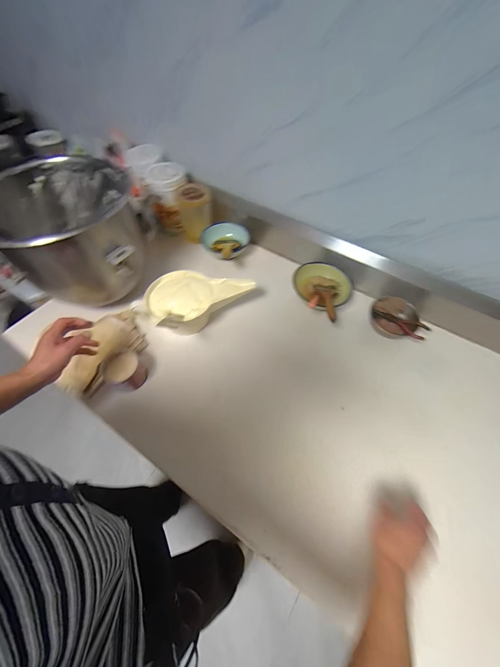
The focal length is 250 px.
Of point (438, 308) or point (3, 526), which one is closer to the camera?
point (3, 526)

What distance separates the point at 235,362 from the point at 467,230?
25.64 inches

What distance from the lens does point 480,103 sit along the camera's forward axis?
17.56 inches

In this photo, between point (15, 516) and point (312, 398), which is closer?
point (15, 516)

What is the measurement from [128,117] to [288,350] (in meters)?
0.934

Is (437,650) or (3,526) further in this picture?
(437,650)

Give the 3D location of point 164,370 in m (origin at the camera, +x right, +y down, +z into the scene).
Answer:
(-0.230, 0.101, 0.679)

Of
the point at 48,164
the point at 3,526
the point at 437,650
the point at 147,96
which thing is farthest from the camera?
the point at 147,96

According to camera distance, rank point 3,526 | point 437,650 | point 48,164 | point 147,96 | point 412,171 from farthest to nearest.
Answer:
1. point 147,96
2. point 48,164
3. point 412,171
4. point 437,650
5. point 3,526

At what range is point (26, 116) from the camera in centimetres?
109.1

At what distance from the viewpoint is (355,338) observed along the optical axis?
72.3cm

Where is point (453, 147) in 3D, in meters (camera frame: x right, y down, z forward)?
(0.408, -0.372, 0.504)

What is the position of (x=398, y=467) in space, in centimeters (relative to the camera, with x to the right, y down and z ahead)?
(33.3, 30.0, 56.2)

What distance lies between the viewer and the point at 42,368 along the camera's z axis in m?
0.435

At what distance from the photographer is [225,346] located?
0.714m

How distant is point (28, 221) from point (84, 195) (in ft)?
0.581

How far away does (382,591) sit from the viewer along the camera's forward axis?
0.958ft

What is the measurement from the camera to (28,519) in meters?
0.199

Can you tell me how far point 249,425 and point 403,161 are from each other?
27.76 inches

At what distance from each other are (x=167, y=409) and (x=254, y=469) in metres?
0.258

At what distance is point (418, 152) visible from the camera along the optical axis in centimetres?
53.3

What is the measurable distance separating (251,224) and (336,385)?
61.9 centimetres

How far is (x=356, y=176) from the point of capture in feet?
2.106
